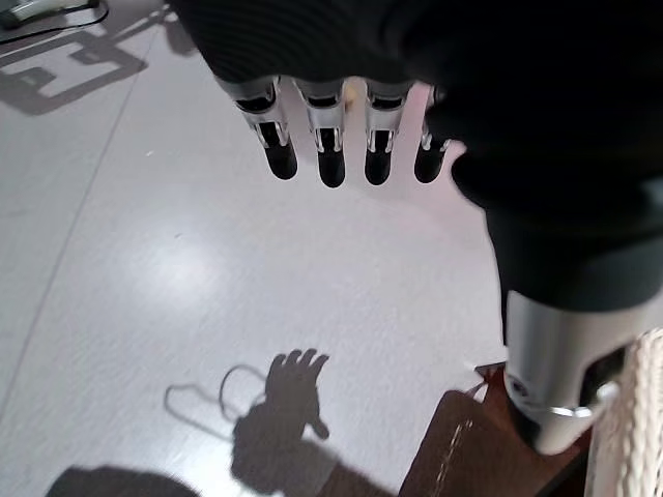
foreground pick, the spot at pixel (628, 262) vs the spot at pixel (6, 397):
the spot at pixel (628, 262)
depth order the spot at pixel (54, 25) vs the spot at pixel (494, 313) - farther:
the spot at pixel (54, 25)
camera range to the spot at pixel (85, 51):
30.1 inches
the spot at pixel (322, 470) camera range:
17.6 inches
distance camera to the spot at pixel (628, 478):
7.0 inches
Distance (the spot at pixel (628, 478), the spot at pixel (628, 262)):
8.1 inches
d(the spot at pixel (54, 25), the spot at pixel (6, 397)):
35.0 inches
